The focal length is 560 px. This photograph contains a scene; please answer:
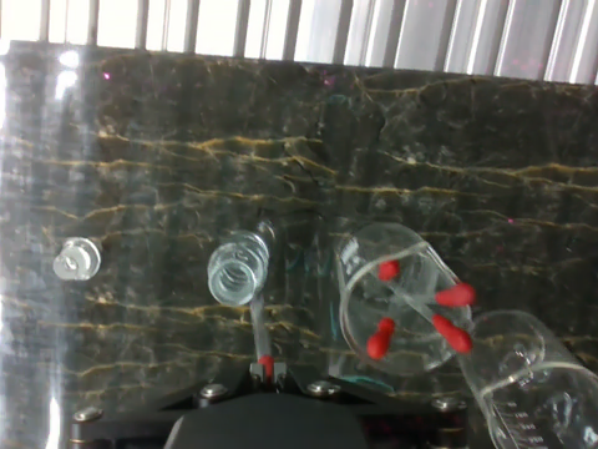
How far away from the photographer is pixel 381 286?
44.1cm

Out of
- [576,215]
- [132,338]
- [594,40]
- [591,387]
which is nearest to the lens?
[591,387]

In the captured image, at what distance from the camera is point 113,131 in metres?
0.47

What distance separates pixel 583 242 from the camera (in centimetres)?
47.7

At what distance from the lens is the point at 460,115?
45.6 cm

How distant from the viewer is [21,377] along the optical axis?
0.52 m

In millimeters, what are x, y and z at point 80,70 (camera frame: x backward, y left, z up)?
(-454, 179, 126)

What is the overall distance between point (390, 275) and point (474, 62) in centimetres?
18.8

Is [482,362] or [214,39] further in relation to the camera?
[482,362]

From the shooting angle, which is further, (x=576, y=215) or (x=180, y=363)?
(x=180, y=363)

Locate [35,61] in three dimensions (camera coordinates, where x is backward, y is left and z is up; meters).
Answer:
(-0.453, 0.215, 0.133)

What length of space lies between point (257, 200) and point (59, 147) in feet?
0.57

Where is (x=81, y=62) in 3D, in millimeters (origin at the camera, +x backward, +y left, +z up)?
(-453, 177, 131)

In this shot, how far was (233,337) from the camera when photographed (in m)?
0.51

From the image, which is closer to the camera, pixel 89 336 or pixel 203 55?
pixel 203 55

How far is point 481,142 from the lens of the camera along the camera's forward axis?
0.46 metres

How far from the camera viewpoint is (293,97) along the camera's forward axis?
456mm

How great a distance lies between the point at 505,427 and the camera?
0.45m

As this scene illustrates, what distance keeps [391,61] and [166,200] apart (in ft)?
0.71

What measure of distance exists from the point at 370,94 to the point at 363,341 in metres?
0.20

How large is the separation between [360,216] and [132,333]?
231 mm

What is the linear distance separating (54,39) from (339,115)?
0.24 m

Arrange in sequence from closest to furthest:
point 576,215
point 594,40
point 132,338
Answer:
1. point 594,40
2. point 576,215
3. point 132,338
